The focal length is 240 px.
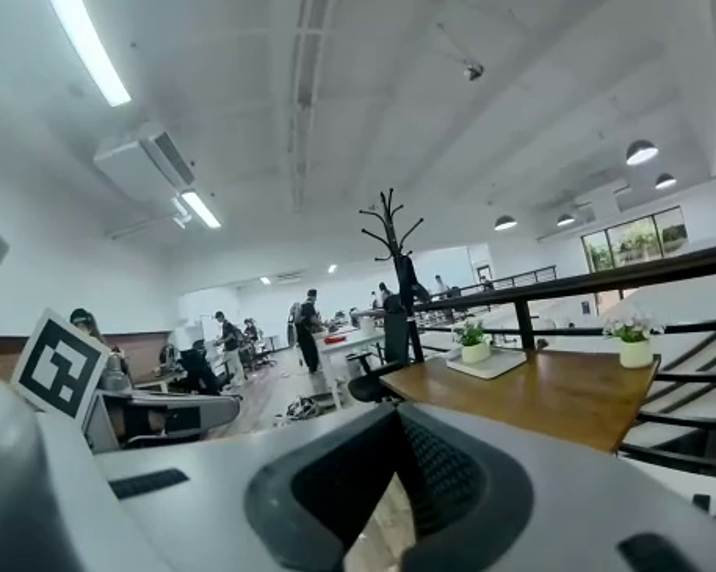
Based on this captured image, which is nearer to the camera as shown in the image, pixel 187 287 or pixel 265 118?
pixel 265 118

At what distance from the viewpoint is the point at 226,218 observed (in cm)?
446.8

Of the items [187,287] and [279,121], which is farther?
[187,287]

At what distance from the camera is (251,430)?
245.2cm

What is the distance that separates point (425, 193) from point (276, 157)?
10.552ft

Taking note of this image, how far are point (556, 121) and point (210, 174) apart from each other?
5.62 metres

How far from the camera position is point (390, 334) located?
215.7 cm

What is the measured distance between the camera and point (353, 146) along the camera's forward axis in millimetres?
3445

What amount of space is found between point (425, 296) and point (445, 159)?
151.56 inches

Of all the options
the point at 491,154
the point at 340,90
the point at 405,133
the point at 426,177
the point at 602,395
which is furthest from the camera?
the point at 426,177

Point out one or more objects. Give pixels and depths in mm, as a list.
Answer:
- flower [472, 347]: 922 mm

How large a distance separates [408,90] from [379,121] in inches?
24.42

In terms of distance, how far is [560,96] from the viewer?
7.164 ft

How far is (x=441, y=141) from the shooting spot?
11.682 feet

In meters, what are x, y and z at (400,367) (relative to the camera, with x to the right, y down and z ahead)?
(0.324, 0.644, 1.779)

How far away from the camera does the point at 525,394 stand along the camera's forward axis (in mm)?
549

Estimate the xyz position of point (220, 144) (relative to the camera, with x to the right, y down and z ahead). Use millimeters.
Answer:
(-1834, -1812, 2680)

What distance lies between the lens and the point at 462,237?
5.10m
